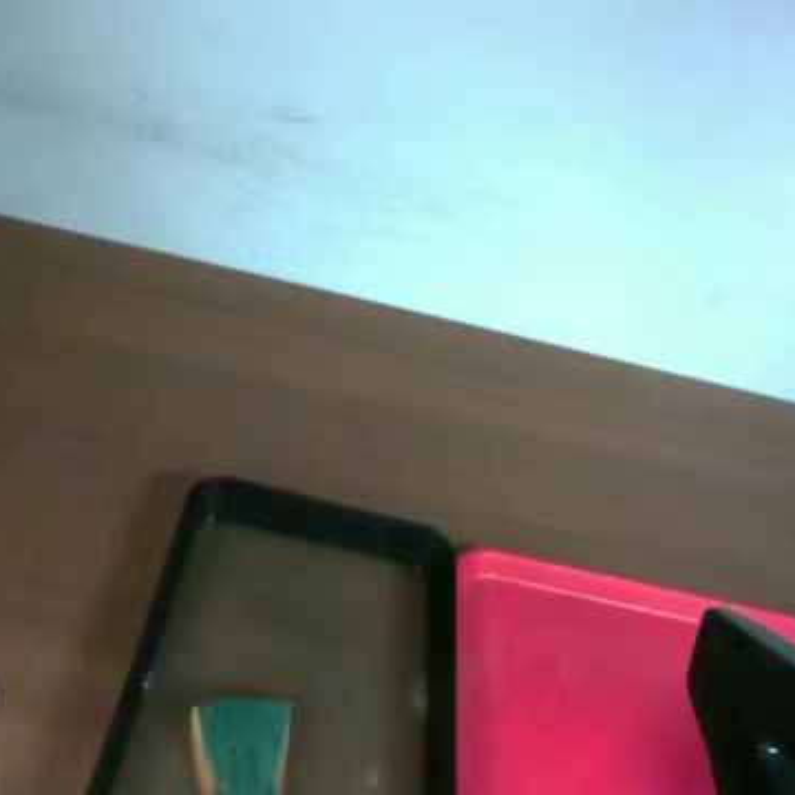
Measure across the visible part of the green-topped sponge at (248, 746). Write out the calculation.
Physical size ≈ 4.9 cm
Edge pixels: (193, 746), (285, 746)
Size in the image = 285 - 193 = 92 px
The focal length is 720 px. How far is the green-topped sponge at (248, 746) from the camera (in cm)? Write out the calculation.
Depth = focal length × physical size / size in the image = 720 × 4.9 / 92 = 38.3 cm
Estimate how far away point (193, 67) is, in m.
0.596
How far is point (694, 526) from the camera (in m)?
0.628
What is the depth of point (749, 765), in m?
0.083
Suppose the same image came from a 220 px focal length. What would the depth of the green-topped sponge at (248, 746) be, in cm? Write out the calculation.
Depth = focal length × physical size / size in the image = 220 × 4.9 / 92 = 11.7 cm
